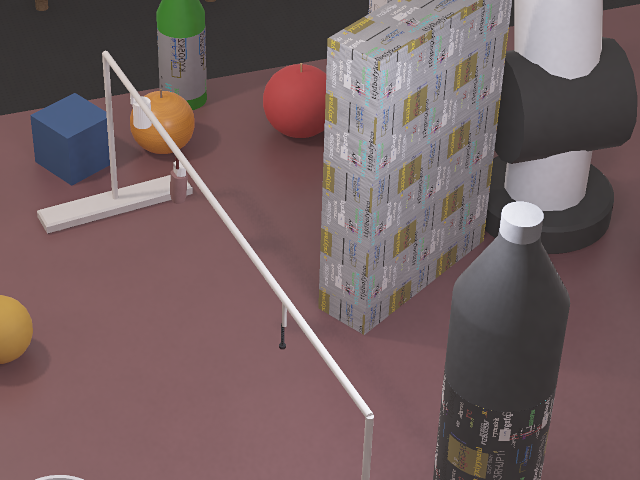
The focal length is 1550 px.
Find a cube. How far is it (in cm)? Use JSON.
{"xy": [71, 138], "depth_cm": 160.6}
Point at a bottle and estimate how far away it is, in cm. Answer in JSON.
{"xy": [502, 357], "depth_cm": 114.1}
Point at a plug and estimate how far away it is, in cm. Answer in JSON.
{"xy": [178, 184], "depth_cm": 139.1}
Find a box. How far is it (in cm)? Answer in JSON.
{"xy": [407, 150], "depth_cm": 137.8}
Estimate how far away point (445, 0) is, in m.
1.360
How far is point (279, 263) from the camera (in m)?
1.549
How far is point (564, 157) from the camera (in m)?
1.530
